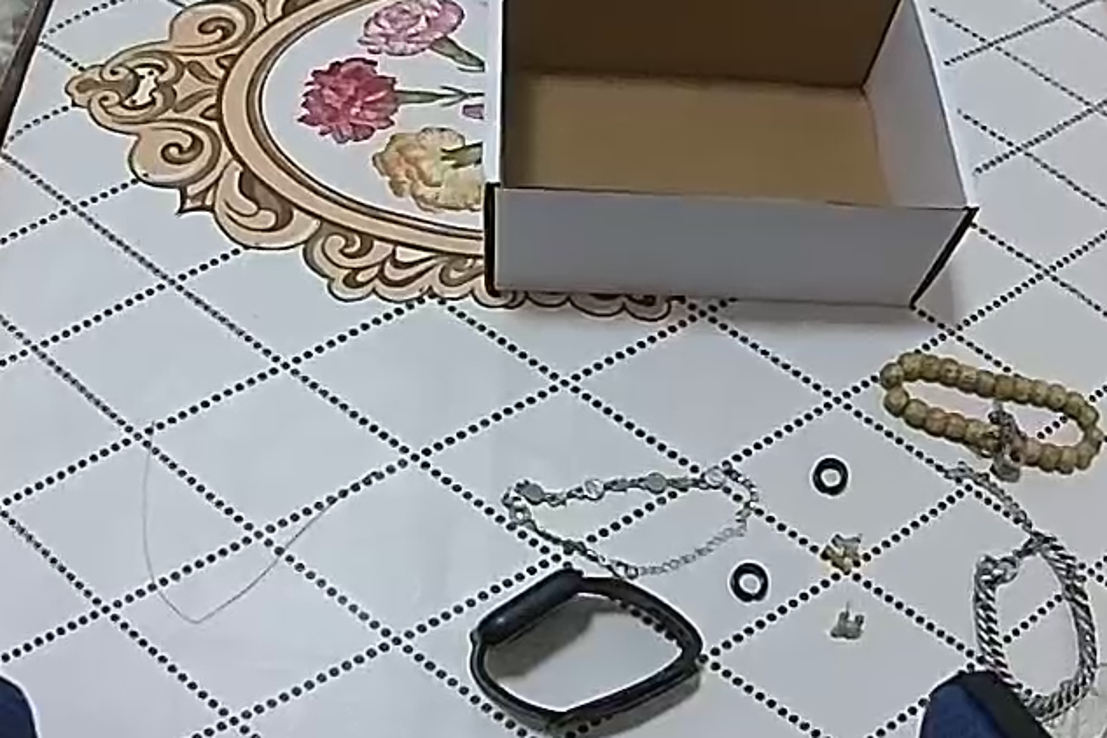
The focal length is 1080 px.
Input: Looking at the gripper camera image, is the black smartwatch wider than 2in?
[a] No
[b] Yes
Output: b
Input: As the image shows it, is the black smartwatch left or right of the box at (700, 126)?
[a] right
[b] left
Output: b
Input: In this photo, would you say the black smartwatch is down or up from the box at (700, 126)?
[a] up
[b] down
Output: b
